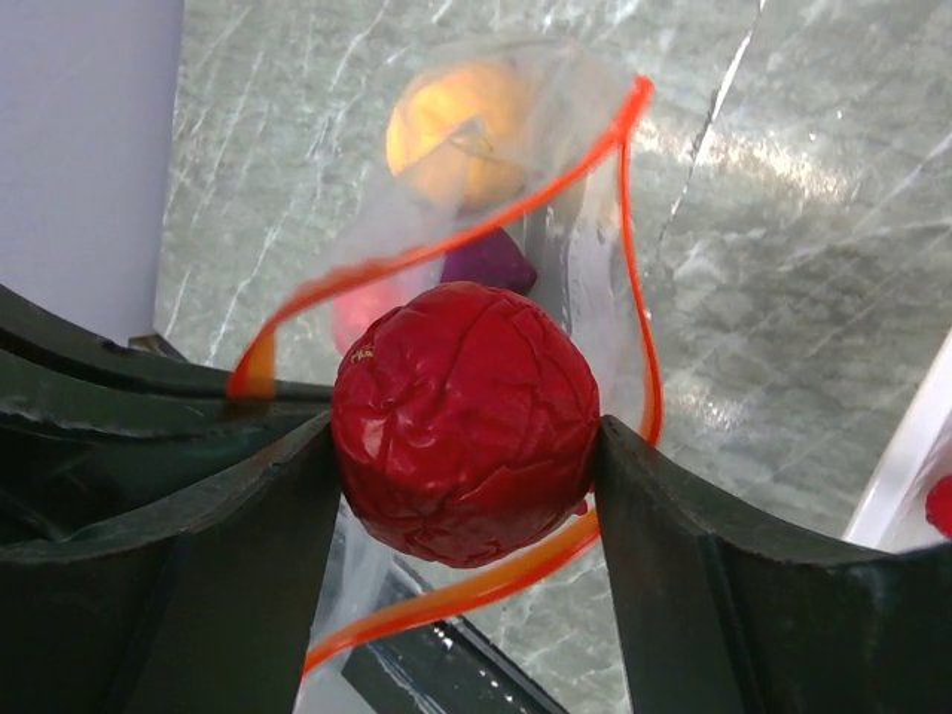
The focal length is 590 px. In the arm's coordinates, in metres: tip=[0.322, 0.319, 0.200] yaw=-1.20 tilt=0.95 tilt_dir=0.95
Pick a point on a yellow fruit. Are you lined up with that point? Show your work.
Yellow fruit: at (487, 92)
Going straight down, the gripper lands at: (466, 426)
Gap right in the image ≈ -0.130 m (measured in the arm's xy plane; from this camera angle, the point appears right of the landing spot)
Gap up in the image ≈ 0.147 m
Image right, in the arm's axes = (cos(yaw), sin(yaw)) = (cos(-1.20), sin(-1.20)) = (0.362, -0.932)
Image up, in the arm's axes = (-sin(yaw), cos(yaw)) = (0.932, 0.362)
Move = gap right × image right + gap up × image up = -0.130 × (0.362, -0.932) + 0.147 × (0.932, 0.362) = (0.090, 0.174) m
Goal = tip + move = (0.322, 0.319) + (0.090, 0.174) = (0.412, 0.493) m
Distance to move = √(0.090² + 0.174²) = 0.196 m
Lined up (within 0.02 m)? 0.196 ≥ 0.02, so no
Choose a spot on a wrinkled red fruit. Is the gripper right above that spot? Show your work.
Wrinkled red fruit: at (464, 412)
Going straight down, the gripper lands at: (466, 426)
Gap right in the image ≈ 0.020 m
Gap up in the image ≈ 0.010 m
Image right, in the arm's axes = (cos(yaw), sin(yaw)) = (cos(-1.20), sin(-1.20)) = (0.362, -0.932)
Image up, in the arm's axes = (-sin(yaw), cos(yaw)) = (0.932, 0.362)
Move = gap right × image right + gap up × image up = 0.020 × (0.362, -0.932) + 0.010 × (0.932, 0.362) = (0.017, -0.015) m
Goal = tip + move = (0.322, 0.319) + (0.017, -0.015) = (0.339, 0.304) m
Distance to move = √(0.017² + (-0.015)²) = 0.023 m
Lined up (within 0.02 m)? 0.023 ≥ 0.02, so no
